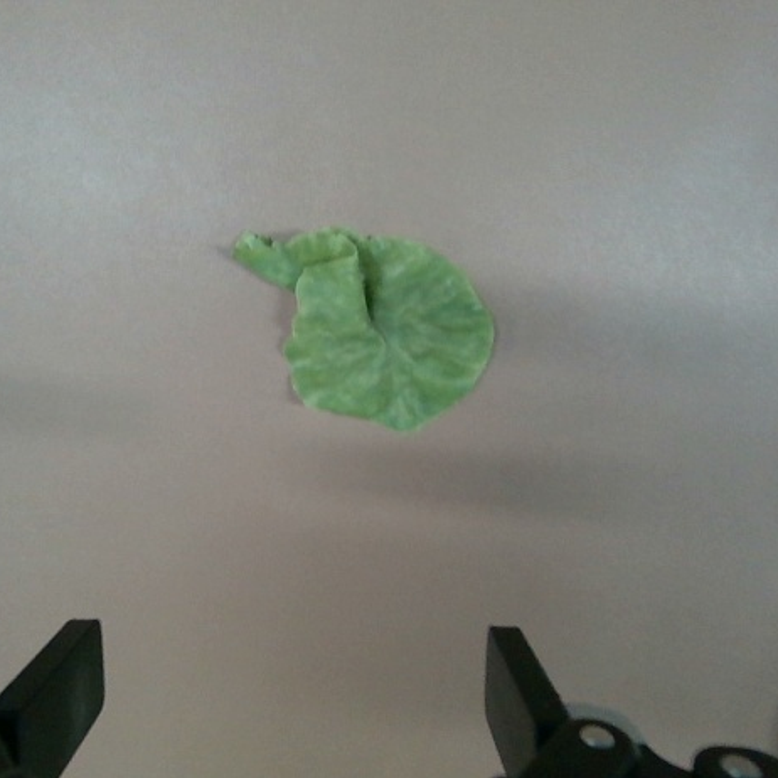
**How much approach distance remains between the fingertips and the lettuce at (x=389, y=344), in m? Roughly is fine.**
0.21 m.

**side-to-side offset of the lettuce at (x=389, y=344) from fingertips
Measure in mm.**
40 mm right.

